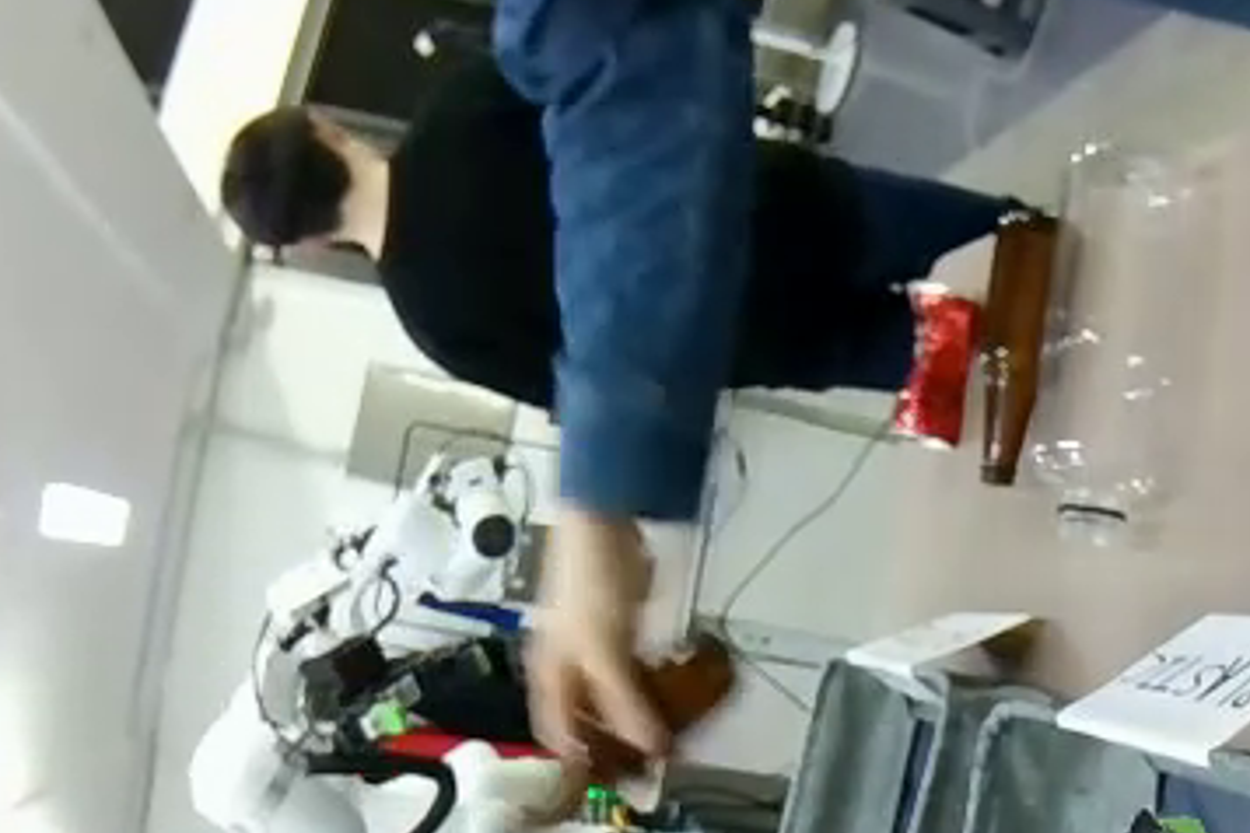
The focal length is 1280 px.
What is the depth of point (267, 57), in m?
4.97
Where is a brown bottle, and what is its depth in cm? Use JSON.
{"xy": [1013, 344], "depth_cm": 86.4}
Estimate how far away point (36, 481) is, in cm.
342.1
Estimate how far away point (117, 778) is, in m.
4.53
